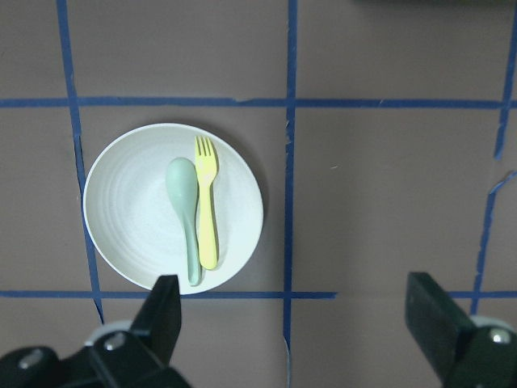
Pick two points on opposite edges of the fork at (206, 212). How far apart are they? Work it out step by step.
Real span ≈ 15.2 cm
Edge pixels: (206, 137), (206, 268)
Span in pixels = 268 − 137 = 131 px
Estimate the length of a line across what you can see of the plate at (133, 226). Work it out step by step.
Real span ≈ 20.0 cm
Edge pixels: (84, 195), (262, 220)
Span in pixels = √((262 − 84)² + (220 − 195)²) = 180 px
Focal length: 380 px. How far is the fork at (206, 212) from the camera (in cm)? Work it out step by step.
Depth = focal length × real span / span in pixels = 380 × 15.2 / 131 = 44.1 cm
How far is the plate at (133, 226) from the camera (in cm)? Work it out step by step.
Depth = focal length × real span / span in pixels = 380 × 20.0 / 180 = 42.2 cm
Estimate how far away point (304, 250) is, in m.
0.459
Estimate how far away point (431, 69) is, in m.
0.406
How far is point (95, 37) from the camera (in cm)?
39.4
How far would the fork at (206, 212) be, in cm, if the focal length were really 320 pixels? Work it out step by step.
Depth = focal length × real span / span in pixels = 320 × 15.2 / 131 = 37.1 cm
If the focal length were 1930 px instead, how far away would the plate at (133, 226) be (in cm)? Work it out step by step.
Depth = focal length × real span / span in pixels = 1930 × 20.0 / 180 = 214.4 cm
